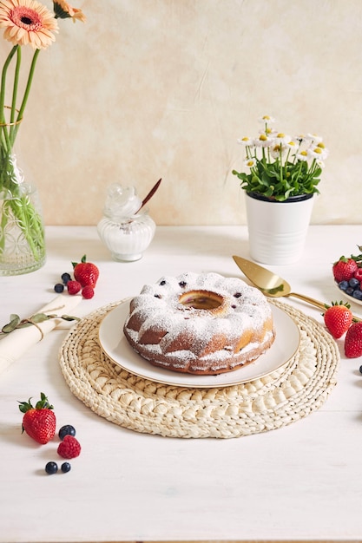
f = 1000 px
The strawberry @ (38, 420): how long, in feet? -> From one end to the other, the strawberry @ (38, 420) is roughly 0.2 ft.
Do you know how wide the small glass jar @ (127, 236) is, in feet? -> The breadth of the small glass jar @ (127, 236) is about 0.3 ft.
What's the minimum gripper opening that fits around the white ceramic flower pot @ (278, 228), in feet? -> The white ceramic flower pot @ (278, 228) is approximately 0.4 ft in width.
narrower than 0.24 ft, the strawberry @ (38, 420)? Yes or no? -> Yes
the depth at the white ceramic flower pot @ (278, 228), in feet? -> From the viewpoint of this photo, the white ceramic flower pot @ (278, 228) is 5.5 ft away.
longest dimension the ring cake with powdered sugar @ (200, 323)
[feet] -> At full length, the ring cake with powdered sugar @ (200, 323) measures close to 0.7 ft.
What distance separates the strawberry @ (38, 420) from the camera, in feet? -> The strawberry @ (38, 420) sits 4.0 ft from the camera.
